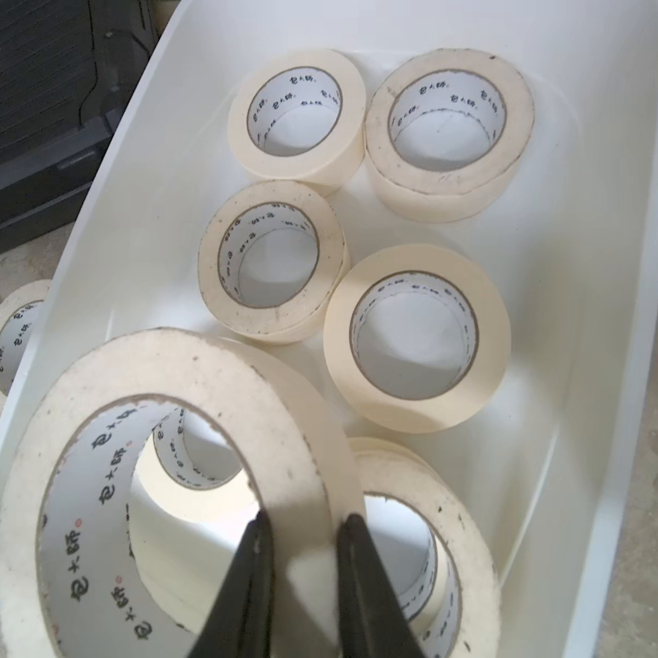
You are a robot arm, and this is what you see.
the tape roll @ x=453, y=80 span across (inches): 4.4
the tape roll @ x=453, y=80 distance from lens (inches): 11.1
